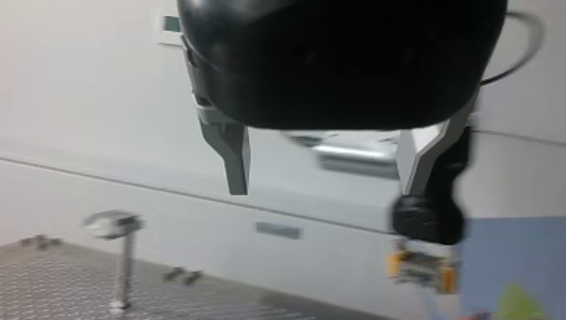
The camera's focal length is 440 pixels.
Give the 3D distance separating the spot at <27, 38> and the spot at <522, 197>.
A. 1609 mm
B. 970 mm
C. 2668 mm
A
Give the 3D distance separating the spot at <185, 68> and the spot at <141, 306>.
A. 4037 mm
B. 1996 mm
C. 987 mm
C
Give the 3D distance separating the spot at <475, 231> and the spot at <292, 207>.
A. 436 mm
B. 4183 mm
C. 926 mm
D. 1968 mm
A
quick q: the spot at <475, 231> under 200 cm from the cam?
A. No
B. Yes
B
